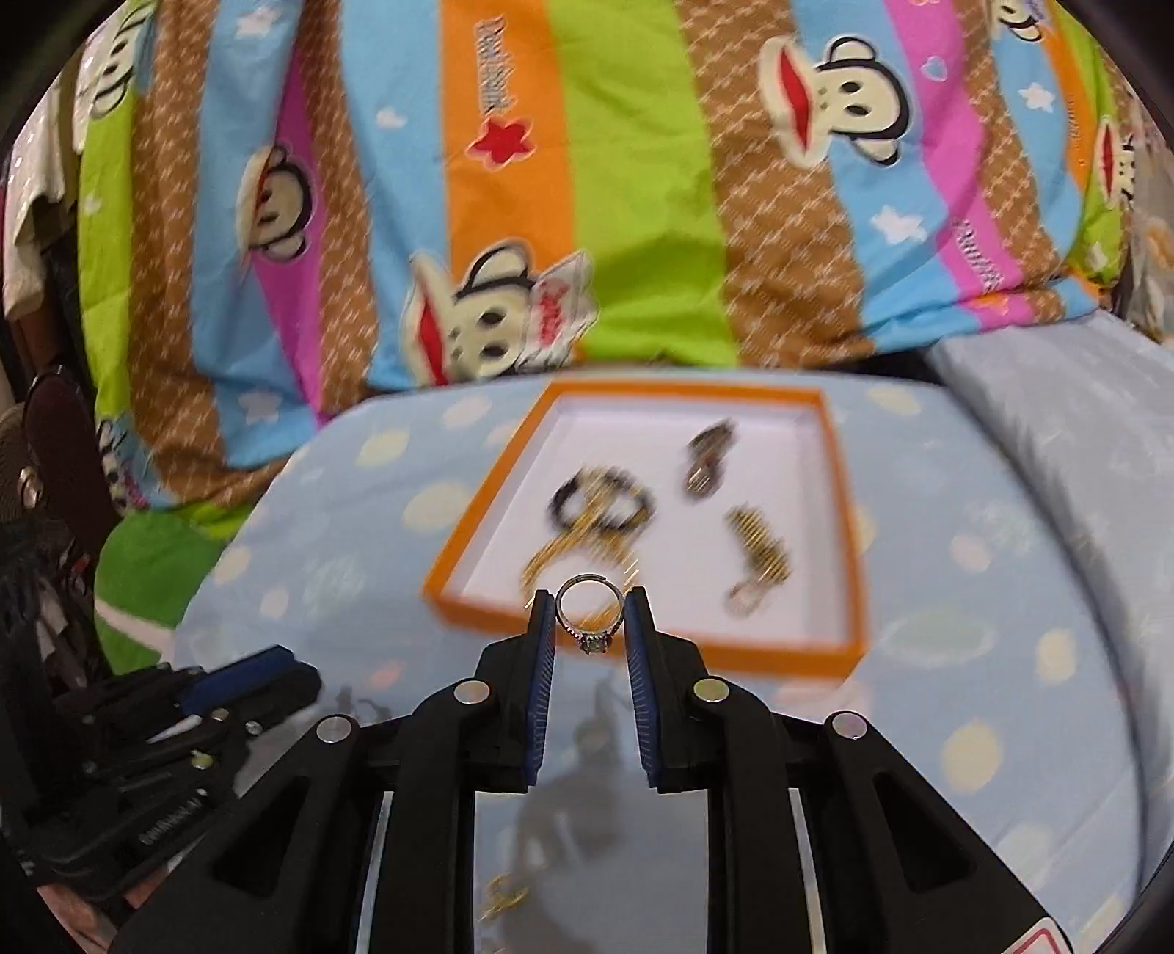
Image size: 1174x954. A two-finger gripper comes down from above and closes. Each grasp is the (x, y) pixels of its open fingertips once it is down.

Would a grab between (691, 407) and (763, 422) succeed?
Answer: No

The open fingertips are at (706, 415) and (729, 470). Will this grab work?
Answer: No

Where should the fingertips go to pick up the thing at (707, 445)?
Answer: [[657, 445], [763, 457]]

